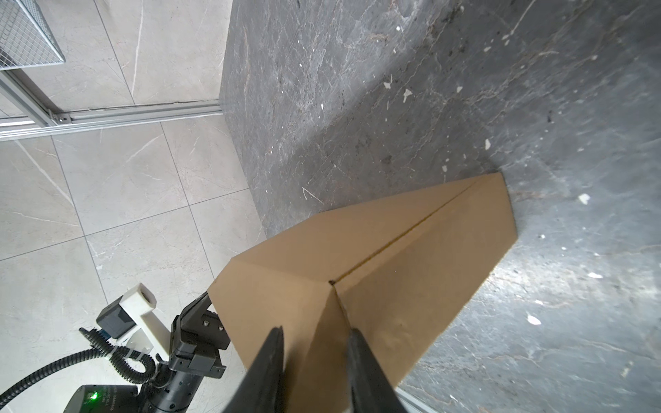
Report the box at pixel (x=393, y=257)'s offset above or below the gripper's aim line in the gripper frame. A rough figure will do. up: 2 cm
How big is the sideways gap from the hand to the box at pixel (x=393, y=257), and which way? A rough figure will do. right: 4 cm
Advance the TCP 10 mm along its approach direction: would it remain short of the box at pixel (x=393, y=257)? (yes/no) yes
